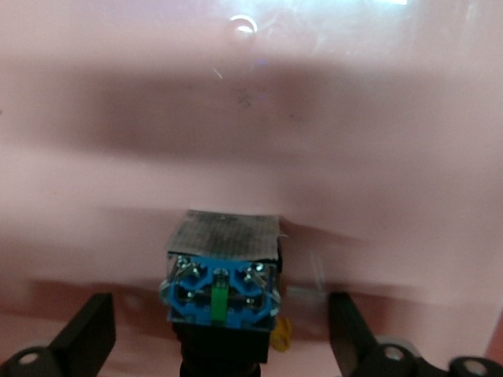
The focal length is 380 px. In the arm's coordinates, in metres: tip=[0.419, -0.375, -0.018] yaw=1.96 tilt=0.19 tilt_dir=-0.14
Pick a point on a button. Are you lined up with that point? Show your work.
Button: at (222, 308)
Spot straight below the gripper: (221, 305)
Gap right in the picture ≈ 0.007 m
Gap up in the picture ≈ 0.027 m
Picture right, in the arm's axes = (cos(yaw), sin(yaw)) = (cos(1.96), sin(1.96)) = (-0.379, 0.925)
Picture up, in the arm's axes = (-sin(yaw), cos(yaw)) = (-0.925, -0.379)
Move = gap right × picture right + gap up × picture up = 0.007 × (-0.379, 0.925) + 0.027 × (-0.925, -0.379) = (-0.028, -0.004) m
New position = tip + move = (0.419, -0.375) + (-0.028, -0.004) = (0.391, -0.379) m
Length of the move = √((-0.028)² + (-0.004)²) = 0.028 m
Lined up (within 0.02 m)? 0.028 ≥ 0.02, so no
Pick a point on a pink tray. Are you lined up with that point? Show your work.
Pink tray: at (341, 128)
Spot straight below the gripper: (221, 305)
Gap right in the picture ≈ 0.046 m
Gap up in the picture ≈ 0.080 m
Picture right, in the arm's axes = (cos(yaw), sin(yaw)) = (cos(1.96), sin(1.96)) = (-0.379, 0.925)
Picture up, in the arm's axes = (-sin(yaw), cos(yaw)) = (-0.925, -0.379)
Move = gap right × picture right + gap up × picture up = 0.046 × (-0.379, 0.925) + 0.080 × (-0.925, -0.379) = (-0.091, 0.012) m
New position = tip + move = (0.419, -0.375) + (-0.091, 0.012) = (0.328, -0.363) m
Length of the move = √((-0.091)² + 0.012²) = 0.092 m
Lined up (within 0.02 m)? 0.092 ≥ 0.02, so no
